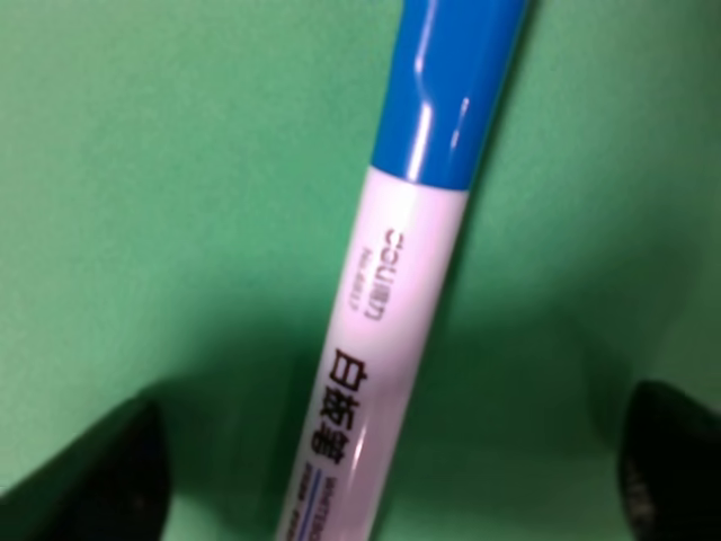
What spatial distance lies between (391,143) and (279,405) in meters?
0.059

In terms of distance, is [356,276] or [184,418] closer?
[356,276]

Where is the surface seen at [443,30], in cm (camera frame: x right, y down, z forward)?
(1.2, -3.2, 9.5)

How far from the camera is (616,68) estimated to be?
0.115m

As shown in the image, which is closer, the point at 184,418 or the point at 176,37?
the point at 176,37

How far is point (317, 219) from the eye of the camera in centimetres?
12.2

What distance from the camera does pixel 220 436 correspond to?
0.136m

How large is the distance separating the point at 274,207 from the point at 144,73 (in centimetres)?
3.0

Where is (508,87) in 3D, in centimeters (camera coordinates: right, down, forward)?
(2.5, -3.0, 11.5)

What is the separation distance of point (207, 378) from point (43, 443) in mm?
36

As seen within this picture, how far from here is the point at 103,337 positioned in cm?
12.9

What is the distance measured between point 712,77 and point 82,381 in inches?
4.90

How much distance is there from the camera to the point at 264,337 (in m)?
0.129

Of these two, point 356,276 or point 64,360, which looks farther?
point 64,360

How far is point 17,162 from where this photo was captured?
118mm

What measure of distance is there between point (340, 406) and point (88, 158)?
60mm

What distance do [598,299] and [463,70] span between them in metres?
0.055

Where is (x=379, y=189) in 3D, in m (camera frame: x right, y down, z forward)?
(0.003, -0.012, 0.104)

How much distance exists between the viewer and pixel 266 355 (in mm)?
130

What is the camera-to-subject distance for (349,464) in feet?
0.378

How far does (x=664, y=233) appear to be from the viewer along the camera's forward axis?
12.4 cm
